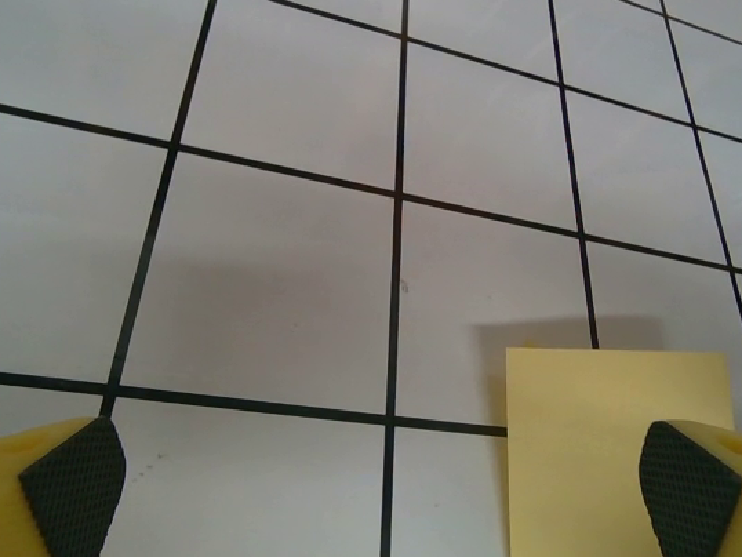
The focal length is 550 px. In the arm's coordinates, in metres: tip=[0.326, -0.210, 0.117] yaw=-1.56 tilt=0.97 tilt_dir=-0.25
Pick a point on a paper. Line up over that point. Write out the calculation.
Paper: pixel (597, 451)
Spot straight below the gripper: (269, 479)
Gap right in the image ≈ 0.123 m
Gap up in the image ≈ 0.012 m
Image right, in the arm's axes = (cos(yaw), sin(yaw)) = (cos(-1.56), sin(-1.56)) = (0.011, -1.000)
Image up, in the arm's axes = (-sin(yaw), cos(yaw)) = (1.000, 0.011)
Move = gap right × image right + gap up × image up = 0.123 × (0.011, -1.000) + 0.012 × (1.000, 0.011) = (0.013, -0.123) m
Target = tip + move = (0.326, -0.210) + (0.013, -0.123) = (0.339, -0.333) m
Distance to move = √(0.013² + (-0.123)²) = 0.124 m
Lined up before moving (within 0.02 m)? 0.124 ≥ 0.02, so no
